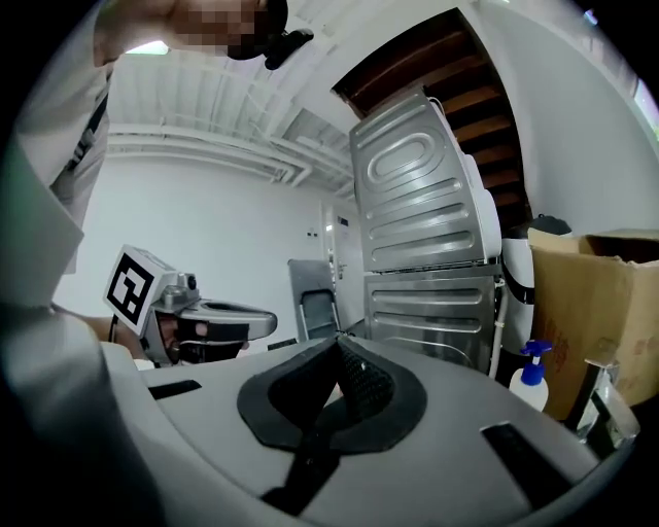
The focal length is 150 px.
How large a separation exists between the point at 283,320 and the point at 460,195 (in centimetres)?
196.5

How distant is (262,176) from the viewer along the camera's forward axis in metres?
1.84

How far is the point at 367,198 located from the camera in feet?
2.22

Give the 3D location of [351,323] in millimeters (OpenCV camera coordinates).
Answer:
(276, 1033, 2462)

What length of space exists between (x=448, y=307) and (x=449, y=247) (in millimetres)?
195

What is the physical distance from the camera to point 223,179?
1.50 m

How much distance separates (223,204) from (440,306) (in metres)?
2.09

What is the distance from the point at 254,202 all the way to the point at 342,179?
1.56 metres

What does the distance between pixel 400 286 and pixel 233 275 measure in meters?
1.63

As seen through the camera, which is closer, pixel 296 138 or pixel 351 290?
pixel 296 138

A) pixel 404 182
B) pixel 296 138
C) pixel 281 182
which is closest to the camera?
pixel 404 182

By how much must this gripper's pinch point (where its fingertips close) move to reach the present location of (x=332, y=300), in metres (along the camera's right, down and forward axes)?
(-0.033, 0.470, 1.960)

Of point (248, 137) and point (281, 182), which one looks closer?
point (248, 137)

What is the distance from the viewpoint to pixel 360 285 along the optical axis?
2700mm

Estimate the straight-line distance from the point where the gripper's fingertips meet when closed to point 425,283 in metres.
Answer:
0.50

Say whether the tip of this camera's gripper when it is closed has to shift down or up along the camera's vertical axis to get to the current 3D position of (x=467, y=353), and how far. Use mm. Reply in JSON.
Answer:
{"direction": "down", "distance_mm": 245}

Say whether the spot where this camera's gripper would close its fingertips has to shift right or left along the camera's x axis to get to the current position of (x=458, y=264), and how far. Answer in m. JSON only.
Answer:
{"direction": "right", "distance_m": 0.396}

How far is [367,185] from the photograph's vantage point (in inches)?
26.59

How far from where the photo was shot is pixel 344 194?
107.03 inches

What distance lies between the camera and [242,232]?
1.61 metres

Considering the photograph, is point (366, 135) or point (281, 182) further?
point (281, 182)

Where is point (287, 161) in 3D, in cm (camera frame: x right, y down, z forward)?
(-56.7, -120.9, 163.0)

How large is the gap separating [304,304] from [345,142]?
2.15 meters

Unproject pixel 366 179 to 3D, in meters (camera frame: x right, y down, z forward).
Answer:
(0.148, -0.391, 0.681)

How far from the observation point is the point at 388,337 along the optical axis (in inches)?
23.32

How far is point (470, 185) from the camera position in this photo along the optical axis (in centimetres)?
37.4

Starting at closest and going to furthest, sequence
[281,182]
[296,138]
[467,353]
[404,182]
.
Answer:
[467,353] → [404,182] → [296,138] → [281,182]
